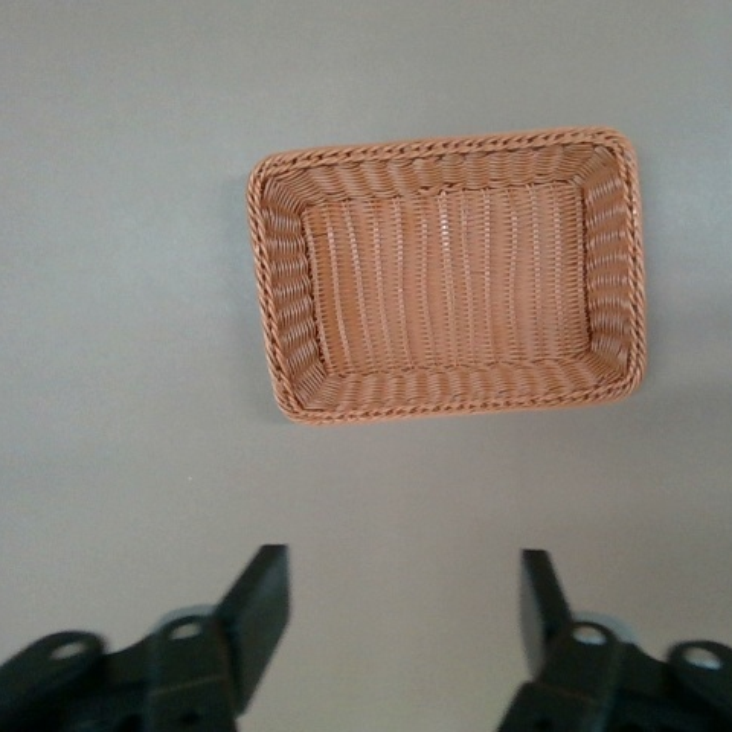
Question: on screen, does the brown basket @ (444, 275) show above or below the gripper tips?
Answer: above

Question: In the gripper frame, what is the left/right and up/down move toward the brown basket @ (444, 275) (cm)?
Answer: right: 1, up: 12

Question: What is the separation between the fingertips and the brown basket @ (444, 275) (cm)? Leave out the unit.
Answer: 45

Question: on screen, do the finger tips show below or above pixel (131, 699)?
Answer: above

